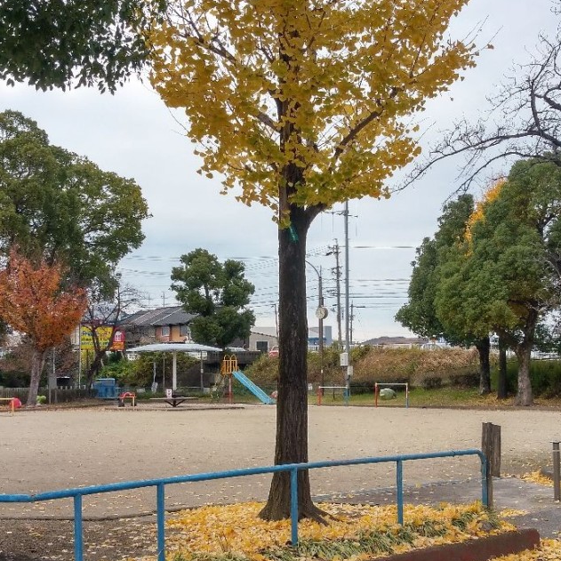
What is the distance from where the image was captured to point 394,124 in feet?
27.3

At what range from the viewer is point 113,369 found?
191ft

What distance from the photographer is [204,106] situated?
8042 millimetres

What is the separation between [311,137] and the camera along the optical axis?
8.08 metres

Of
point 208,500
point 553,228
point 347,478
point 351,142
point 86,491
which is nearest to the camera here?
point 86,491

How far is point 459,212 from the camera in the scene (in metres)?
43.6

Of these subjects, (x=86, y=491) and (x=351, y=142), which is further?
(x=351, y=142)

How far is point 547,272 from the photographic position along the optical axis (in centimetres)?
2993

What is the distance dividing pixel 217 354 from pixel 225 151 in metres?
50.5

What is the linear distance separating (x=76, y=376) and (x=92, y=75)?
178 feet

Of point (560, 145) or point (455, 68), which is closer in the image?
point (455, 68)

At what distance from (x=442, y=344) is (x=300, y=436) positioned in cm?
5188

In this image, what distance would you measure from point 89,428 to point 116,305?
91.4 ft

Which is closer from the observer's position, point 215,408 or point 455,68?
point 455,68

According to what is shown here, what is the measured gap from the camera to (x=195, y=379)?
2233 inches

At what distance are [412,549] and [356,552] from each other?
0.53 metres

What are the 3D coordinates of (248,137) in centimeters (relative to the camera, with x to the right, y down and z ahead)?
(-29, -130, 805)

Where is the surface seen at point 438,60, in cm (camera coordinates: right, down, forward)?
(147, -204, 825)

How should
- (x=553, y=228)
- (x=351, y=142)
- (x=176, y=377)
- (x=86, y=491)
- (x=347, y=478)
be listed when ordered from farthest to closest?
(x=176, y=377) → (x=553, y=228) → (x=347, y=478) → (x=351, y=142) → (x=86, y=491)

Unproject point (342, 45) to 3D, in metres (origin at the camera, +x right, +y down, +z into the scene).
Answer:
(0.57, -2.13, 8.08)

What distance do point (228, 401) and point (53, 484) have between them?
32.1 metres

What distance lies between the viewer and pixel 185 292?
53994 millimetres

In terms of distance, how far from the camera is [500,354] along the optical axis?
128 ft
